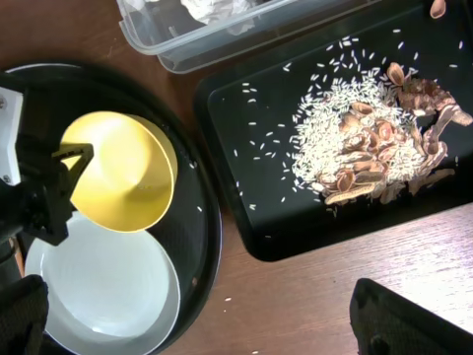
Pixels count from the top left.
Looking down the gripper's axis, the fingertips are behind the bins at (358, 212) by 20.8 centimeters.
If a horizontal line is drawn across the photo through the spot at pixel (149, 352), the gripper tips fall above it.
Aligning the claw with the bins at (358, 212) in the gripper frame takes 16.2 centimeters right and 9.6 centimeters down.
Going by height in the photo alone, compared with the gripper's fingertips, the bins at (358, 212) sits higher.
